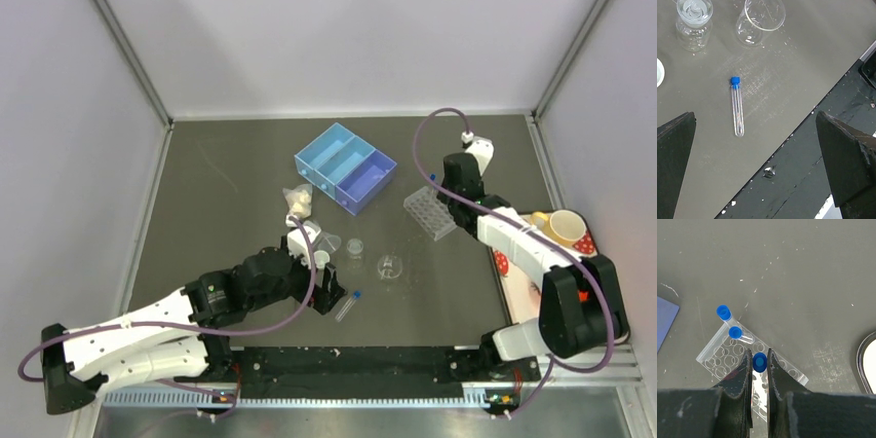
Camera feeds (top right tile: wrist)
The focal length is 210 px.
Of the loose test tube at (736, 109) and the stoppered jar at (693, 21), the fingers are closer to the stoppered jar.
